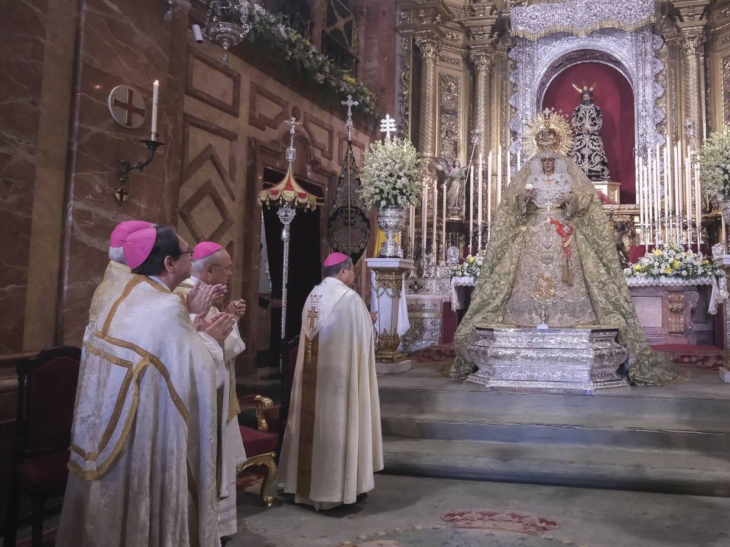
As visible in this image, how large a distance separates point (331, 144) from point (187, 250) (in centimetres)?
714

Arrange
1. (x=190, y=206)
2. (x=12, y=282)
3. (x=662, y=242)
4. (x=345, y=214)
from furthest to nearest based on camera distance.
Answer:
(x=662, y=242), (x=345, y=214), (x=190, y=206), (x=12, y=282)

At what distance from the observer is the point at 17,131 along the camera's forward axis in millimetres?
4264

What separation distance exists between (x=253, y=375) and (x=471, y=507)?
378cm

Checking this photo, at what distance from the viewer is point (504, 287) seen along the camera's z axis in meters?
6.75

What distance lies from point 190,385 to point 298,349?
2109 mm

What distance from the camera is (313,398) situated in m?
4.18

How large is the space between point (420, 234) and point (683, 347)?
4820mm

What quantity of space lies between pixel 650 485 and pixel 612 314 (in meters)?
2.22

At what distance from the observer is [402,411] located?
18.8 feet

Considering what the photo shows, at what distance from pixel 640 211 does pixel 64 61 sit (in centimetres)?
919

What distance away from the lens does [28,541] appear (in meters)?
3.65

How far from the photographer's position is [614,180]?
39.4 feet

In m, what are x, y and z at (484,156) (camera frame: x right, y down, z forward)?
(2.29, -2.24, 12.09)

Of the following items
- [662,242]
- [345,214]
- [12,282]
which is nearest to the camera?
[12,282]

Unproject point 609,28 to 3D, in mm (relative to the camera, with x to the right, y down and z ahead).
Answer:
(4540, -4541, 11698)

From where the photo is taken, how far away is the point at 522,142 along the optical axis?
11947 mm

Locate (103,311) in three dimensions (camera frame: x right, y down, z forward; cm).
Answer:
(-100, 15, 241)

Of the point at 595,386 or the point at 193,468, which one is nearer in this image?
the point at 193,468

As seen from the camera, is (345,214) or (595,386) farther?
(345,214)

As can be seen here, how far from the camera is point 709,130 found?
36.1ft

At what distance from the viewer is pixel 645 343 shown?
6.14 metres

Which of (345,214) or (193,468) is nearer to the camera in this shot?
(193,468)
